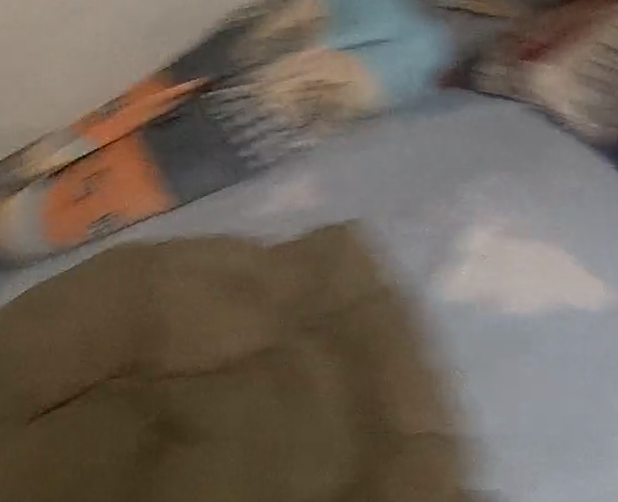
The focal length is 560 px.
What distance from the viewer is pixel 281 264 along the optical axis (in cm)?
30.6

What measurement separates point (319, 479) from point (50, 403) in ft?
0.488

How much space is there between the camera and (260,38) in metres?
0.787

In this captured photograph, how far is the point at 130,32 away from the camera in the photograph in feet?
3.484

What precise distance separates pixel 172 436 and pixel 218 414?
22 mm

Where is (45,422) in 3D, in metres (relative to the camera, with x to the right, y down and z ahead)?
(-0.128, 0.078, 0.239)

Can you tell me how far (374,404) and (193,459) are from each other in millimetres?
75

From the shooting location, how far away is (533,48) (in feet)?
2.307

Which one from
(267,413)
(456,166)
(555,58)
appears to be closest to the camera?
(267,413)

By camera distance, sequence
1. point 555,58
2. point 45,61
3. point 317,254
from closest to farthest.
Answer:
1. point 317,254
2. point 555,58
3. point 45,61

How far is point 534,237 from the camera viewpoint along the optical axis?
0.432 meters

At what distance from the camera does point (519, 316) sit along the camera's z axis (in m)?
0.355

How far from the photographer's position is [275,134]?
70.6 cm

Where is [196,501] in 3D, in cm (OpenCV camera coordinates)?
(-4.1, 9.1, 18.6)

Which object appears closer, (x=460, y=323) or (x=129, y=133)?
(x=460, y=323)

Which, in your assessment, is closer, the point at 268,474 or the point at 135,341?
the point at 268,474

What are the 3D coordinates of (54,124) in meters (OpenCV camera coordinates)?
(-0.531, -0.305, 1.105)

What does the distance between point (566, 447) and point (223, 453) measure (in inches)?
7.11

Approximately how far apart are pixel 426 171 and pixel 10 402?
1.559 ft

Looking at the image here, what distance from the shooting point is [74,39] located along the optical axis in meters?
1.041

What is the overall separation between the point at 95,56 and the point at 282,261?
0.970 metres

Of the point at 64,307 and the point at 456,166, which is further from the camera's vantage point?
the point at 456,166

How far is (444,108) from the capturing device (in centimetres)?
75.0
